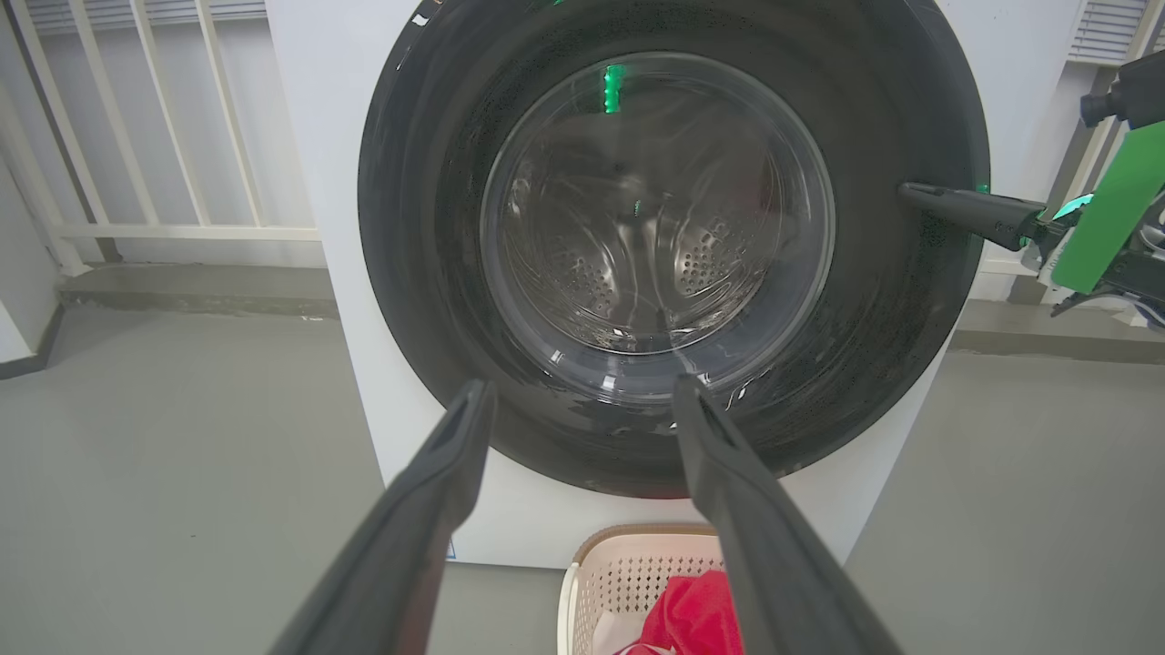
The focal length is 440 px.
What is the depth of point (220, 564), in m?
0.594
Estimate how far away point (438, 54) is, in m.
0.300
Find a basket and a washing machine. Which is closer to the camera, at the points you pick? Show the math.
Basket: at (633, 556), depth: about 50.8 cm
Washing machine: at (604, 169), depth: about 37.8 cm
Compare the depths: 37.8 < 50.8
Answer: washing machine
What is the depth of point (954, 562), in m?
0.602
